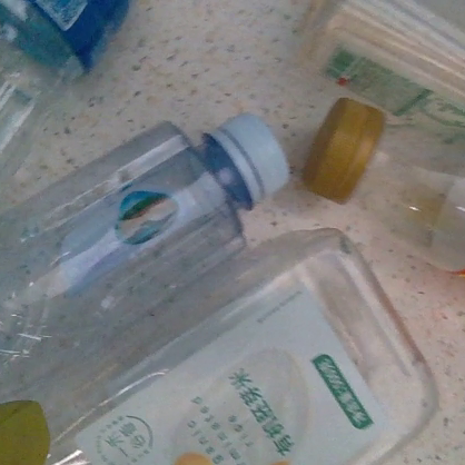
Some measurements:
1. Which way in the image would the blue-labelled bottle located at [62, 22] need to slide to cover the pale blue cap located at [253, 158], left or right?
right
2. In an unmirrored copy of the camera image, which side of the white label located at [264, 412] would the gold cap located at [344, 151] appear on: left or right?
right
3. Viewing this photo on a small screen that starts at the top and scrolls down, which of the gold cap located at [344, 151] or the blue-labelled bottle located at [62, 22] comes into view first?
the blue-labelled bottle
4. To crop away whatever lies beyond the pale blue cap located at [253, 158], on the side opposite the blue-labelled bottle located at [62, 22], which edge of the image would you trim, right or left?
right
5. Sweeping the gripper from the image's right edge toward its left edge, which object does it meet first, the white label located at [264, 412] or the gold cap located at [344, 151]?
the gold cap
